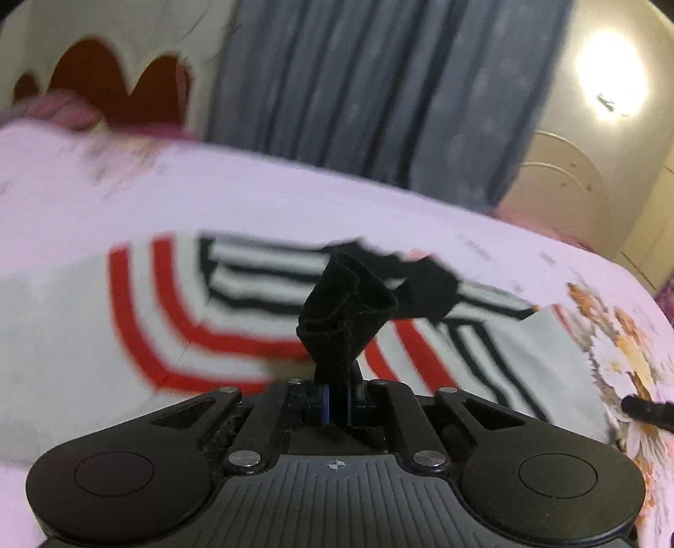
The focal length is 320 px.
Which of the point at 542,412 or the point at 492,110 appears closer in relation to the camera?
the point at 542,412

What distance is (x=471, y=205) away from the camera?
155.5cm

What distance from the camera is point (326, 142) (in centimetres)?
135.4

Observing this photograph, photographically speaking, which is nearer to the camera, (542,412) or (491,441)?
(491,441)

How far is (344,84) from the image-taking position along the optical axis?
3.908 ft

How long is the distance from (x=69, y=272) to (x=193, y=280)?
10.7 cm

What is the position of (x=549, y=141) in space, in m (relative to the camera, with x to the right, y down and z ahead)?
(1.249, -0.897, 1.396)

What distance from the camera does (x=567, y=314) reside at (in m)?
0.379

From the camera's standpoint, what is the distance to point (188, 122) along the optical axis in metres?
1.192

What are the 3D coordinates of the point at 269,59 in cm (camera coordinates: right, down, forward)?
(-29.8, -101.2, 106.7)

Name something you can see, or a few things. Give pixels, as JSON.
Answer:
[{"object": "bright lamp", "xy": [611, 76]}]

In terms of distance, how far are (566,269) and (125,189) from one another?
29.31 inches

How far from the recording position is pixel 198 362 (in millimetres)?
169

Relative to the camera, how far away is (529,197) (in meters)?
1.606

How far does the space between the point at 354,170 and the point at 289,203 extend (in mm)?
1219

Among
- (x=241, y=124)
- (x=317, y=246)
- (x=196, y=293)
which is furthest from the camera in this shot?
(x=241, y=124)

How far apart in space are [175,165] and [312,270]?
0.851 ft

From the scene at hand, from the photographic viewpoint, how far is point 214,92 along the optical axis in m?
1.130
